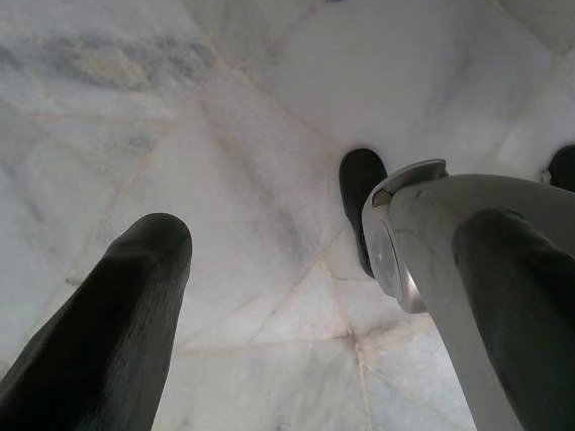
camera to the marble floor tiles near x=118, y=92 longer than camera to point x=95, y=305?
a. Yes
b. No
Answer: a
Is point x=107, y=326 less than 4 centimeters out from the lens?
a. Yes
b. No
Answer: b
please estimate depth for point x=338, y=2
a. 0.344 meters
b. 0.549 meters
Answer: b
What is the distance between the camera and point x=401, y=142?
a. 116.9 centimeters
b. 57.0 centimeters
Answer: b
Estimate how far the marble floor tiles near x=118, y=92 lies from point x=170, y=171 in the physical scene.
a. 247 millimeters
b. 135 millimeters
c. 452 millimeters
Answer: b
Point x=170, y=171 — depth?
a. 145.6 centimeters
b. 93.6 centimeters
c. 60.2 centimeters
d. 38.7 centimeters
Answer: c
